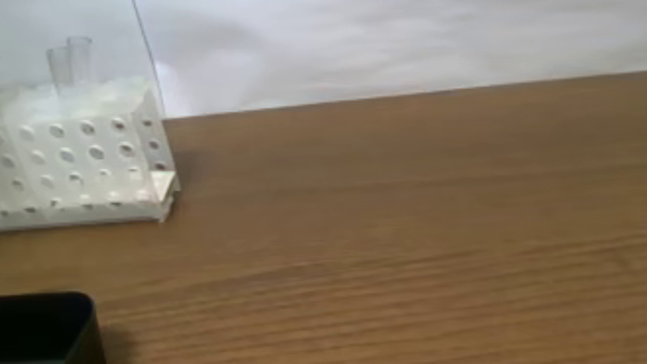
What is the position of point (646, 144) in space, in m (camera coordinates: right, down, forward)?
(0.248, -0.029, 0.483)

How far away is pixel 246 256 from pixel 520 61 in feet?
1.097

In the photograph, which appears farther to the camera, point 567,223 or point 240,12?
point 240,12

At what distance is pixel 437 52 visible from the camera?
1.981 ft

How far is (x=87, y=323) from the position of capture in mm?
330

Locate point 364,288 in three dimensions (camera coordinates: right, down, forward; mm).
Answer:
(25, 64, 385)

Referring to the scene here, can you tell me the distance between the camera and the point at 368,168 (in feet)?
1.673

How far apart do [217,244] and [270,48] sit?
236 millimetres

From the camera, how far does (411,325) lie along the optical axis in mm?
350

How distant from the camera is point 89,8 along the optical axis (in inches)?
23.91

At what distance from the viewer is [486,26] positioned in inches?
23.18

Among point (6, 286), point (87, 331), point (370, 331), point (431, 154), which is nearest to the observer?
point (87, 331)

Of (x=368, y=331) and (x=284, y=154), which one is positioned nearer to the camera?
(x=368, y=331)

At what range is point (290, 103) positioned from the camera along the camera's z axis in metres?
0.639

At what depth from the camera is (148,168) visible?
473mm

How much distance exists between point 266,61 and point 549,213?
0.314m

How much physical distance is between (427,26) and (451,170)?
16.6 cm
